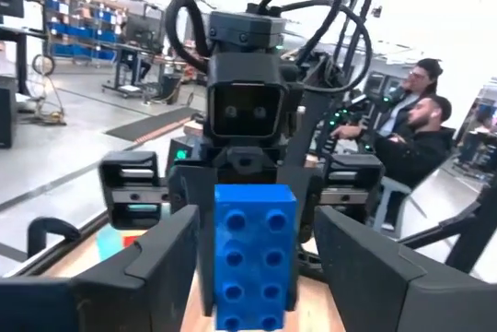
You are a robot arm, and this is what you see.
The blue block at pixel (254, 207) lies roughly 0.7 centimeters from the fingertips.
